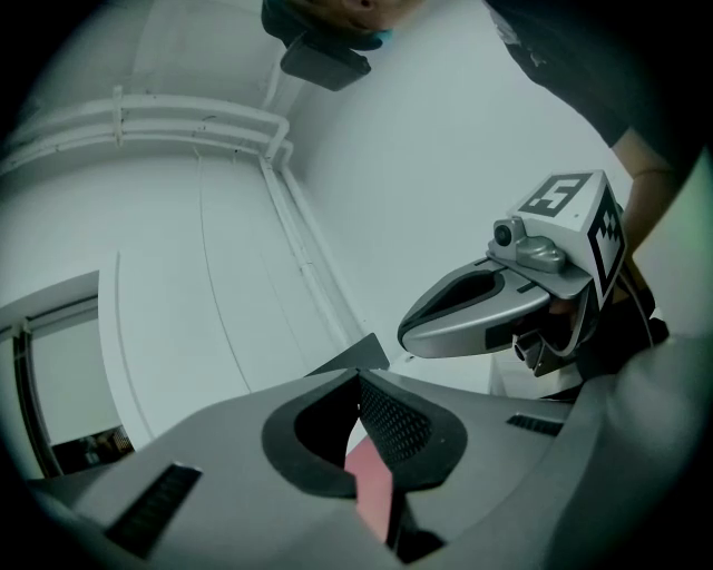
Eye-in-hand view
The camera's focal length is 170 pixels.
Say the depth of the spot at pixel (477,352).
8.5 centimeters

How far is the spot at pixel (213,234) from where the picture was taken?
73.5 centimeters

Checking: how far is the spot at pixel (335,355) from my camera right now?
90.8 centimeters

Which sits in front relative to the camera, the spot at pixel (331,204) or the spot at pixel (495,336)?
The spot at pixel (495,336)

Roughly how far is the spot at pixel (204,350) from the spot at pixel (335,355) in the actual scene?
64.8 centimeters

the camera and the spot at pixel (204,350) more than 120 centimeters apart? Yes or no?
No

Tell me the distance from the viewpoint to the spot at pixel (400,253).
105.4 centimeters

